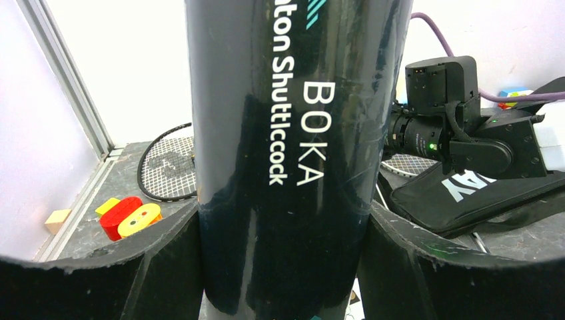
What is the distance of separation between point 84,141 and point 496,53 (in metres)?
0.942

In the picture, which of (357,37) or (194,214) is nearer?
(357,37)

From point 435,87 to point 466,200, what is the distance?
0.207 metres

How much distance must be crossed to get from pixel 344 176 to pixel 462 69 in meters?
0.279

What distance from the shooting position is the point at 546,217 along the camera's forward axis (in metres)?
0.416

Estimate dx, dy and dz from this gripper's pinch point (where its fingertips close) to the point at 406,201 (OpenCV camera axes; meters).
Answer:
(0.176, 0.041, 0.271)

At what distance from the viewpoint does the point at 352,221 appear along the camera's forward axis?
0.090m

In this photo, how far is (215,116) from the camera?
0.256 feet

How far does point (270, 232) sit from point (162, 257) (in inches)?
1.29

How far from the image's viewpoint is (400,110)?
1.248ft

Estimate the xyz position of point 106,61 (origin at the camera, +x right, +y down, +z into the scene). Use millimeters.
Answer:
(-361, -199, 569)

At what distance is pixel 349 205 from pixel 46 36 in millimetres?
660

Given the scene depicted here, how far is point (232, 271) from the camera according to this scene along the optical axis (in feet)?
0.308

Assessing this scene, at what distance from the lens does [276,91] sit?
0.070 meters

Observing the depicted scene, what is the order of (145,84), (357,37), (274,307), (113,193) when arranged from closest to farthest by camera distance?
(357,37) < (274,307) < (113,193) < (145,84)

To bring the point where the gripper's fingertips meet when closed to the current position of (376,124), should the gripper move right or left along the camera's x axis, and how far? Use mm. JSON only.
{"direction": "right", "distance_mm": 27}

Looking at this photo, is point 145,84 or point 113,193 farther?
point 145,84

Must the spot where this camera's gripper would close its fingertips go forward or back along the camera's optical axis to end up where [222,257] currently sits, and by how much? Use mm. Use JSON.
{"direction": "back", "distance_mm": 54}

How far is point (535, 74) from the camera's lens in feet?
2.298

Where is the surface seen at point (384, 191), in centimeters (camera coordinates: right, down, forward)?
(15.2, 4.8, 45.3)

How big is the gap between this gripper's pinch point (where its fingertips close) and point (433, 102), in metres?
0.245

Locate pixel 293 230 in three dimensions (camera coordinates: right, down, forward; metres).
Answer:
(0.002, 0.020, 0.083)

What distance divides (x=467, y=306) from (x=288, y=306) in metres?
0.055

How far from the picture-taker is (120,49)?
0.561 meters

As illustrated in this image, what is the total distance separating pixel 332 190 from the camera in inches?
3.20

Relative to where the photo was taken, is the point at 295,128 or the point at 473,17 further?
the point at 473,17

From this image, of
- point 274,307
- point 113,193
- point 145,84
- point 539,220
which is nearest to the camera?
point 274,307
